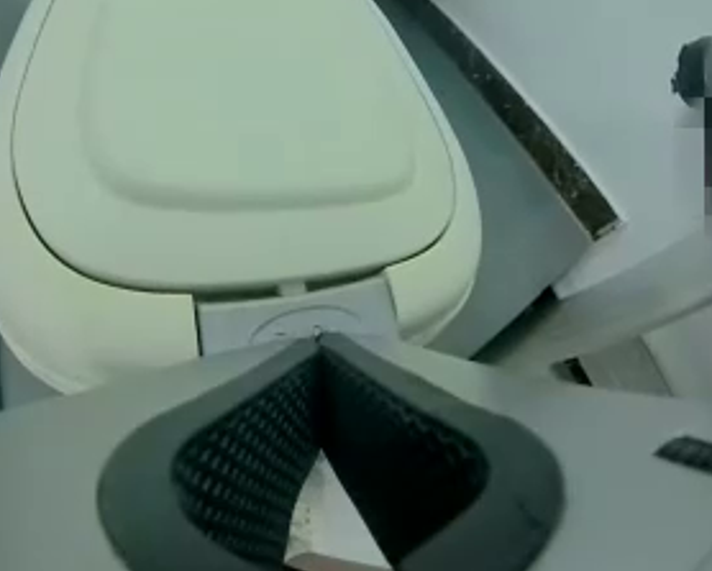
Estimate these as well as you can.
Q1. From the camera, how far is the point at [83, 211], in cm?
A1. About 11.3 cm.

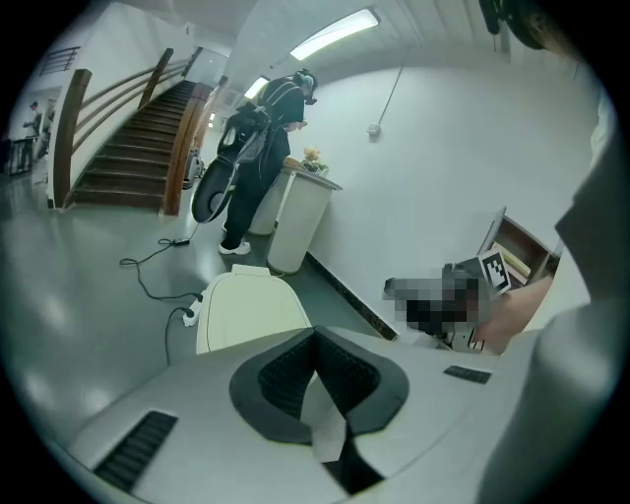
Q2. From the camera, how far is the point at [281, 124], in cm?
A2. About 75.6 cm.

